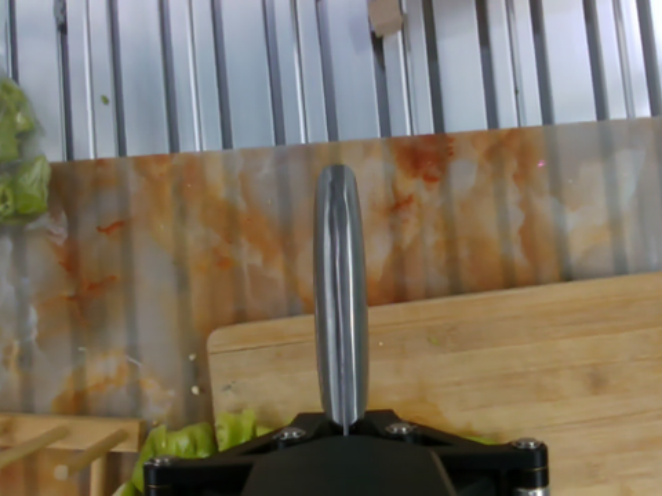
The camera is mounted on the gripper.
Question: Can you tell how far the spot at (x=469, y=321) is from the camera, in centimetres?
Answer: 43.9 centimetres

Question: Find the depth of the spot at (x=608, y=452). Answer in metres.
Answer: 0.425 metres

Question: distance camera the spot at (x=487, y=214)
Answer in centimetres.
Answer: 46.2 centimetres

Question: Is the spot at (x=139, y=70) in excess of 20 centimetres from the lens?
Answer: yes

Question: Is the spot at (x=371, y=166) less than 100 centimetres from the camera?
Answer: yes

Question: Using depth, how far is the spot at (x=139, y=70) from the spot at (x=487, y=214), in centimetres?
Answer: 28.8 centimetres

